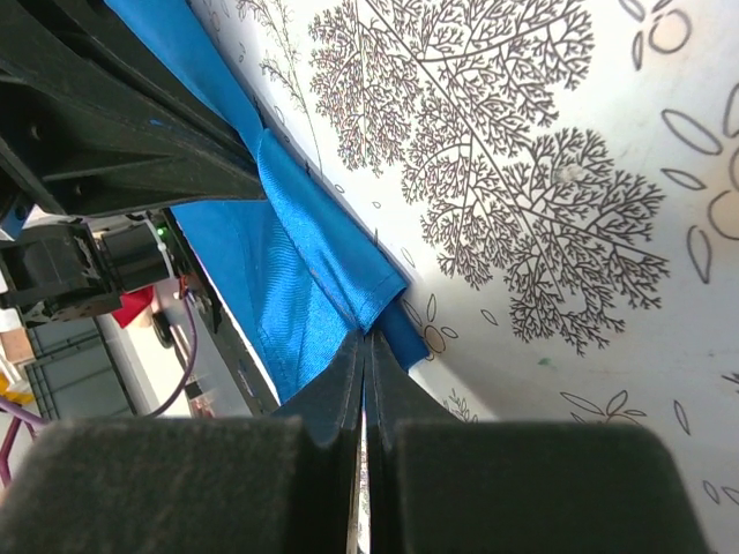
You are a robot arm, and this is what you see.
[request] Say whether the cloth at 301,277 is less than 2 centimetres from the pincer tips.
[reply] no
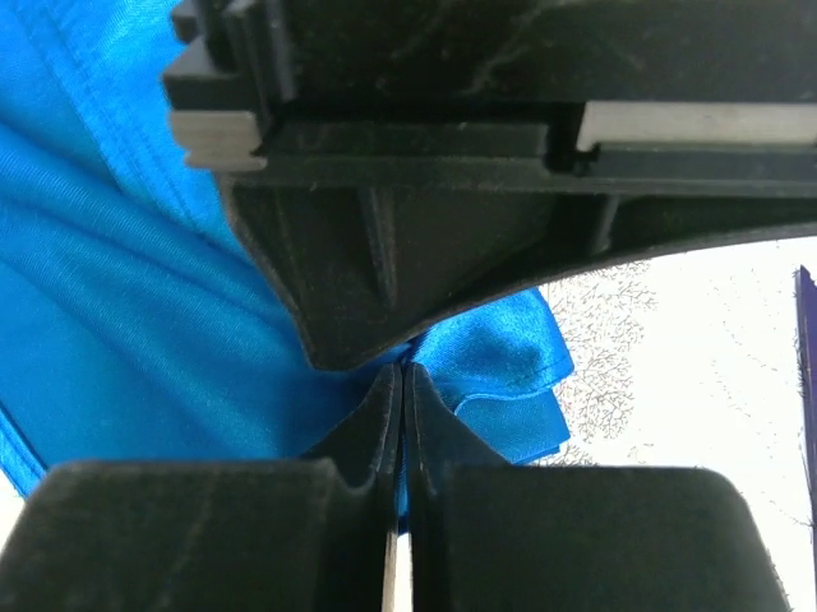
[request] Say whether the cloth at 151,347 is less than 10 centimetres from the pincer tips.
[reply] yes
